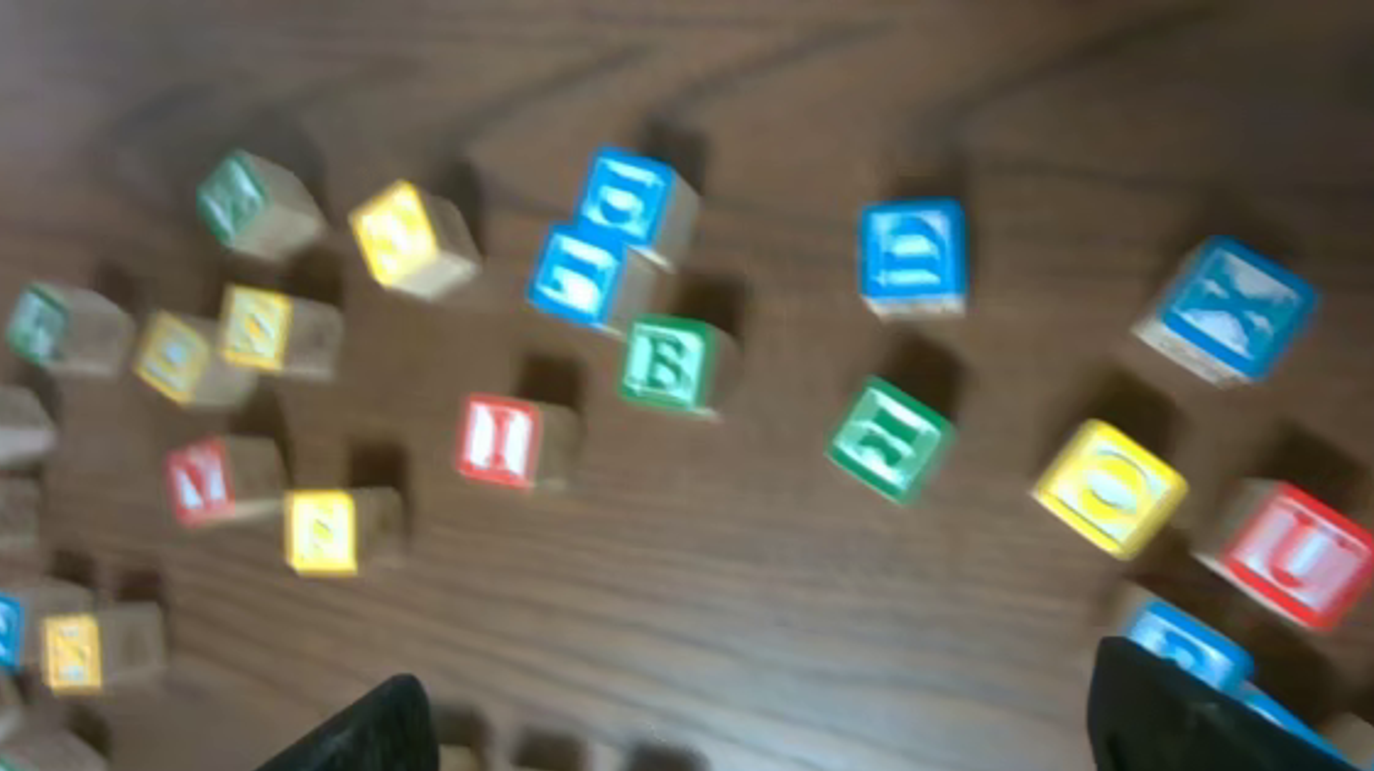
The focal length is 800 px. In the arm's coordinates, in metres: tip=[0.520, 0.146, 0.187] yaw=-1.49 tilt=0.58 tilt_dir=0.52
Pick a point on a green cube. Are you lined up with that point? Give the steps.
Green cube: pixel (887, 444)
Going straight down, the gripper lands at: (885, 584)
Gap right in the image: about 0.004 m
Gap up in the image: about 0.046 m
Image right, in the arm's axes = (cos(yaw), sin(yaw)) = (cos(-1.49), sin(-1.49)) = (0.081, -0.997)
Image up, in the arm's axes = (-sin(yaw), cos(yaw)) = (0.997, 0.081)
Move = gap right * image right + gap up * image up = 0.004 * (0.081, -0.997) + 0.046 * (0.997, 0.081) = (0.046, 0.000) m
Target = tip + move = (0.520, 0.146) + (0.046, 0.000) = (0.566, 0.146) m
Length of the move = sqrt(0.046^2 + 0.000^2) = 0.046 m
Lined up (within 0.02 m)? 0.046 >= 0.02, so no
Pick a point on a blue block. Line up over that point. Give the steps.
Blue block: pixel (909, 231)
Going straight down, the gripper lands at: (885, 584)
Gap right in the image: about 0.012 m
Gap up in the image: about 0.113 m
Image right, in the arm's axes = (cos(yaw), sin(yaw)) = (cos(-1.49), sin(-1.49)) = (0.081, -0.997)
Image up, in the arm's axes = (-sin(yaw), cos(yaw)) = (0.997, 0.081)
Move = gap right * image right + gap up * image up = 0.012 * (0.081, -0.997) + 0.113 * (0.997, 0.081) = (0.114, -0.003) m
Target = tip + move = (0.520, 0.146) + (0.114, -0.003) = (0.634, 0.143) m
Length of the move = sqrt(0.114^2 + (-0.003)^2) = 0.114 m
Lined up already (within 0.02 m)? 0.114 >= 0.02, so no
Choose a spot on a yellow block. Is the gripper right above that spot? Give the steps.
Yellow block: pixel (393, 228)
Going straight down, the gripper lands at: (885, 584)
Gap right in the image: about -0.181 m
Gap up in the image: about 0.131 m
Image right, in the arm's axes = (cos(yaw), sin(yaw)) = (cos(-1.49), sin(-1.49)) = (0.081, -0.997)
Image up, in the arm's axes = (-sin(yaw), cos(yaw)) = (0.997, 0.081)
Move = gap right * image right + gap up * image up = -0.181 * (0.081, -0.997) + 0.131 * (0.997, 0.081) = (0.116, 0.191) m
Target = tip + move = (0.520, 0.146) + (0.116, 0.191) = (0.636, 0.337) m
Length of the move = sqrt(0.116^2 + 0.191^2) = 0.223 m
Lined up (within 0.02 m)? 0.223 >= 0.02, so no
